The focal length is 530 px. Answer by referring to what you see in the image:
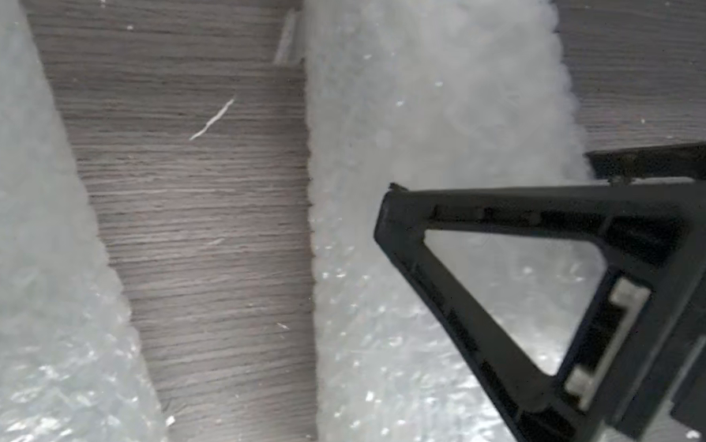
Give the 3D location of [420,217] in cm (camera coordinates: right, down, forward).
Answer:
(1.6, 0.0, 15.2)

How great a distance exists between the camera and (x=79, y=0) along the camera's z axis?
181 mm

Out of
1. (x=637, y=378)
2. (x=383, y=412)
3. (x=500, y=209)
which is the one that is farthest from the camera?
(x=383, y=412)

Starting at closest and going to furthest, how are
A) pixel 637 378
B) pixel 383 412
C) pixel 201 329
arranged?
pixel 637 378 < pixel 383 412 < pixel 201 329

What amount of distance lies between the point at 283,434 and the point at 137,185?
118 mm

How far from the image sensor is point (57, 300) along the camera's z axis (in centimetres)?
11.9

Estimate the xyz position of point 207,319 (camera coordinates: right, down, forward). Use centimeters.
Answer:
(-6.0, 3.8, 20.7)

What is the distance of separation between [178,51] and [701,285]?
172 mm

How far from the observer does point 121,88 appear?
7.44 inches

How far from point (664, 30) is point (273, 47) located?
0.717ft

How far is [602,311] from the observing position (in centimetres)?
12.4

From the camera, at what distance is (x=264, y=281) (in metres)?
0.219

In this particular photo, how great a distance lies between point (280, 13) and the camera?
22.2cm

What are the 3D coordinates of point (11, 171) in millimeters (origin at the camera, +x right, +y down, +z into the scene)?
(-84, -12, 117)

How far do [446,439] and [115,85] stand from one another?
165 mm

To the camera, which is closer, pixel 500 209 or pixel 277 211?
pixel 500 209

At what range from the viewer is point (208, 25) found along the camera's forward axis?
0.206 m

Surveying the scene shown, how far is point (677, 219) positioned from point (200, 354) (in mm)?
158

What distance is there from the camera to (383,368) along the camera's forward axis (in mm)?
186

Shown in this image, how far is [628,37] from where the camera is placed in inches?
12.47

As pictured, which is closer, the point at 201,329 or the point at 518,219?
the point at 518,219

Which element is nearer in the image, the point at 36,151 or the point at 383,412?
the point at 36,151

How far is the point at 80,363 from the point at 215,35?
0.134 m
